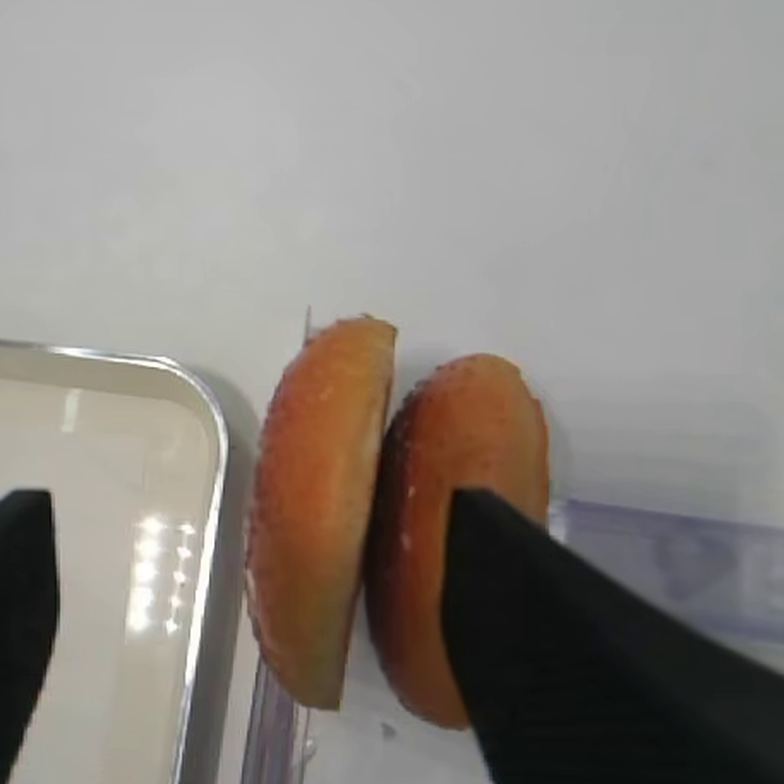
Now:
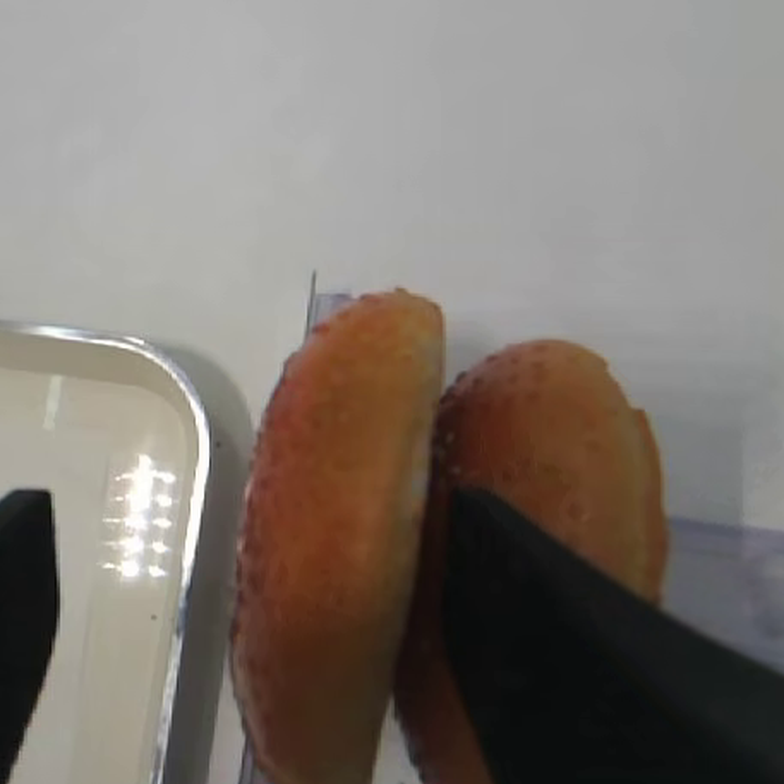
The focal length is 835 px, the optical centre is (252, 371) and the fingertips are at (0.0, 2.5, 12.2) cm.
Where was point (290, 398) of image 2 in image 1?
[287, 389]
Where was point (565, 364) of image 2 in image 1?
[487, 368]
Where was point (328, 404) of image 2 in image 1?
[312, 389]
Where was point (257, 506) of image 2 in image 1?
[263, 465]
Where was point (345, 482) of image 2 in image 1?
[323, 440]
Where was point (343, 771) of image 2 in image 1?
[326, 640]
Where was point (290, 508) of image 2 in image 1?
[286, 462]
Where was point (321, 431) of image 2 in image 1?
[307, 408]
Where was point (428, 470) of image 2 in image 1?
[380, 433]
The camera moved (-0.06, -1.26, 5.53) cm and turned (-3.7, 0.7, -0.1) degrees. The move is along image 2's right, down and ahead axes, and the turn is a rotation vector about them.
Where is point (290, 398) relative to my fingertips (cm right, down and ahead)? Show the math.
In image 1: (287, 389)
Lens distortion: small
Corrected for the turn = (287, 389) rotated by (3.7, -0.7, 0.1) degrees = (277, 335)
Disparity in y = 335 - 398 = -63 px
Pixels from centre = 335 - 371 = -36 px
Depth = (focal length * move down - pixels from centre * move ahead) / disparity = (835 * (-1.26) - (-36) * 5.53) / (-63) = (-1052.1 - (-199.08)) / (-63) = -853.02 / (-63) = 13.5 cm
Right of the camera = (x - centre x) * depth / focal length = (290 - 252) * 13.5 / 835 = 0.6 cm
Down from the camera = (y - centre y) * depth / focal length = (398 - 371) * 13.5 / 835 = 0.4 cm
Offset = (right, down, depth) - fingertips = (0.6, 0.4, 13.5) - (0.0, 2.5, 12.2) = (0.6, -2.1, 1.3) cm
Would closing now pinch that exact spot? no
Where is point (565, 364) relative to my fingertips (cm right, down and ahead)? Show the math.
In image 1: (487, 368)
Lens distortion: small
Corrected for the turn = (487, 368) rotated by (3.7, -0.7, 0.1) degrees = (477, 314)
Disparity in x = 477 - 565 = -88 px
Pixels from centre = 477 - 252 = 225 px
Depth = (focal length * move right - pixels from centre * move ahead) / disparity = (835 * (-0.06) - 225 * 5.53) / (-88) = (-50.1 - 1244.25) / (-88) = -1294.35 / (-88) = 14.7 cm
Right of the camera = (x - centre x) * depth / focal length = (565 - 252) * 14.7 / 835 = 5.5 cm
Down from the camera = (y - centre y) * depth / focal length = (364 - 371) * 14.7 / 835 = -0.1 cm
Offset = (right, down, depth) - fingertips = (5.5, -0.1, 14.7) - (0.0, 2.5, 12.2) = (5.5, -2.6, 2.5) cm
Would closing now pinch that exact spot? no
